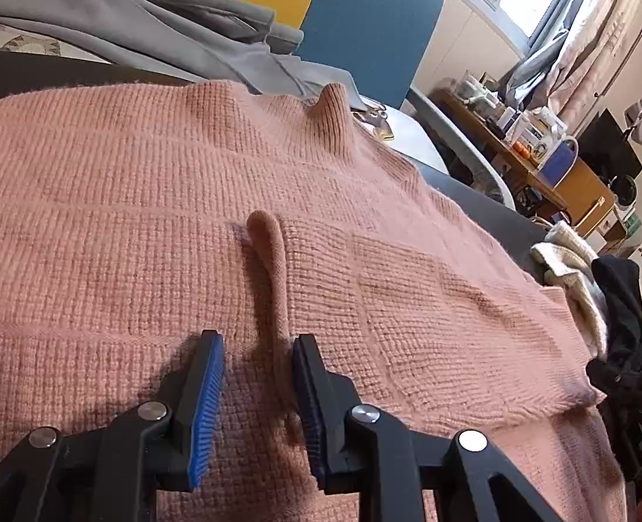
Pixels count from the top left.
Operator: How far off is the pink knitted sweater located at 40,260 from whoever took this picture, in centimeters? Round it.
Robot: 10 centimeters.
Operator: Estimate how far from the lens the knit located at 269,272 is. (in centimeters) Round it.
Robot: 15 centimeters.
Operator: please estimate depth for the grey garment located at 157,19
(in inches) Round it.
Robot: 18 inches.
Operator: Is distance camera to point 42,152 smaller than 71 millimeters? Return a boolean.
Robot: False
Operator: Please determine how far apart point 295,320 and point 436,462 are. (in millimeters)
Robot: 82 millimeters.
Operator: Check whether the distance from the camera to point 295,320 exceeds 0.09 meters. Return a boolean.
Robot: True
